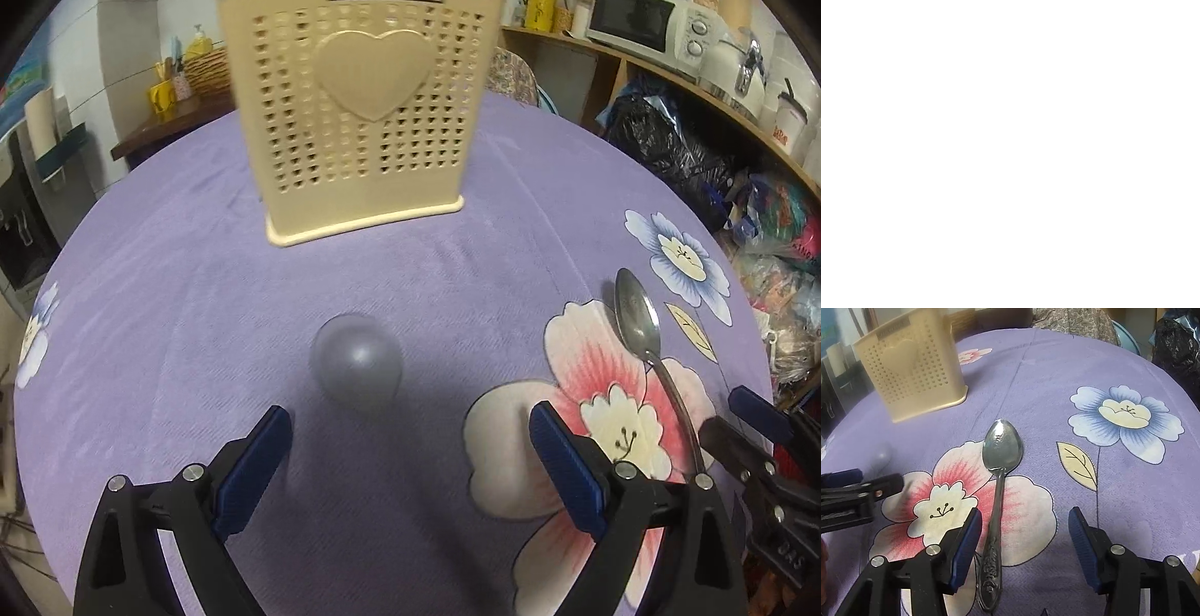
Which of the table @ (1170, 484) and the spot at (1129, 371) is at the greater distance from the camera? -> the spot at (1129, 371)
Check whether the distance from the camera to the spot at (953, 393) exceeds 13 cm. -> yes
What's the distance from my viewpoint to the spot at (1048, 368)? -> ~31.5 cm
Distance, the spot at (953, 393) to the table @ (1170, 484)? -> ~28.5 cm
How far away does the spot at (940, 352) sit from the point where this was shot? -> ~21.9 cm
